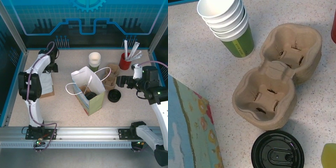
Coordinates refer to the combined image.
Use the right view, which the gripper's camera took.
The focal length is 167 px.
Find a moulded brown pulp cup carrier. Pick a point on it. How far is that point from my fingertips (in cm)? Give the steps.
Where the fingertips would meet: pixel (238, 152), depth ≈ 9.3 cm
Moulded brown pulp cup carrier: pixel (276, 84), depth ≈ 31.8 cm
Forward = object depth - fingertip depth = 31.8 - 9.3 = 22.5 cm
Right of the fingertips ≈ 7.5 cm
Down from the fingertips ≈ -4.6 cm
Straight-line distance = √(forward² + right² + down²) = √(22.5² + 7.5² + (-4.6)²) = 24.2 cm
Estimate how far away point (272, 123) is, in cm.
27.6
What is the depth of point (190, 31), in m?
0.594
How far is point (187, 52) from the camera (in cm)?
55.7
